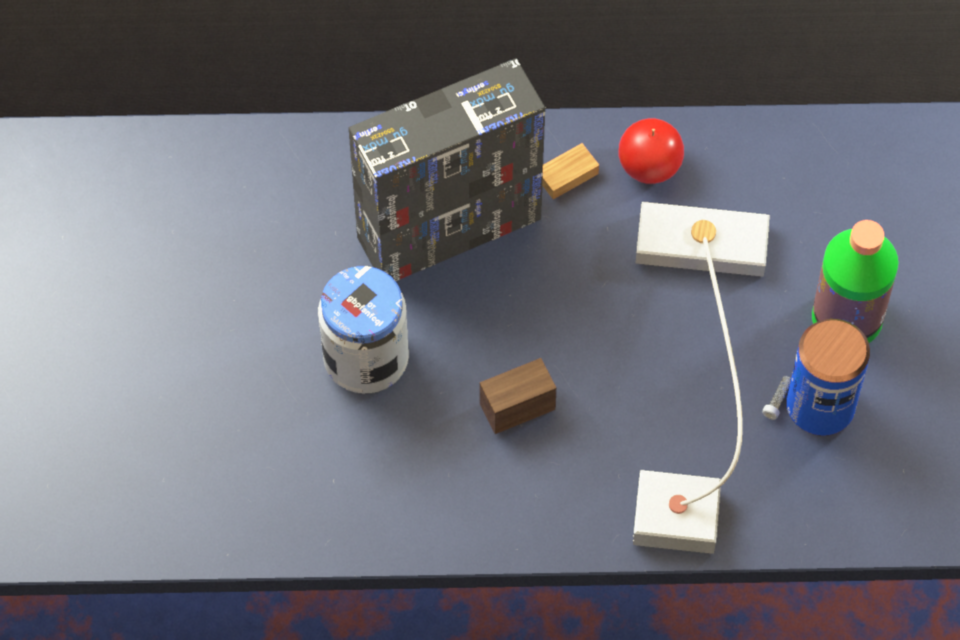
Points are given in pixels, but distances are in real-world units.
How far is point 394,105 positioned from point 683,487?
0.97m

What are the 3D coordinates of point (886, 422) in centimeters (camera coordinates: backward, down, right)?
(-268.0, 9.8, 39.0)

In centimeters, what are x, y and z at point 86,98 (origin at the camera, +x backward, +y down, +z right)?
(-340.8, -27.0, -48.0)

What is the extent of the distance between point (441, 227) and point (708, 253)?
0.26m

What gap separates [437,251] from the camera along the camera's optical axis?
274.0 cm

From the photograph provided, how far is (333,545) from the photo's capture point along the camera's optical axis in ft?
8.60

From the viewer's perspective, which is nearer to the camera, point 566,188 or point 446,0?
point 566,188

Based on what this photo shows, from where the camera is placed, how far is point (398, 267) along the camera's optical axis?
273.0 cm

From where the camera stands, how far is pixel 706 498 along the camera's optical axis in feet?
8.56

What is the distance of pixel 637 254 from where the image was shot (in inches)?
108.01

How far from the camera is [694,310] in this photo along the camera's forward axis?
2.74m

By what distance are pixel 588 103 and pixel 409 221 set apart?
0.82m

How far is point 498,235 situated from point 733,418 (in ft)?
0.99

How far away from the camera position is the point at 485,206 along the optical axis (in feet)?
8.88

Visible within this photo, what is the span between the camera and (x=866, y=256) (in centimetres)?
259.9

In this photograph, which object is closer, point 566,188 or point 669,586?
point 566,188

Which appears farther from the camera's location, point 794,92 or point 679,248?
point 794,92

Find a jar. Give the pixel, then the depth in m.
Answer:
(363, 330), 2.595 m

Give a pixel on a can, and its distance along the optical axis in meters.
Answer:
[828, 376], 2.567 meters
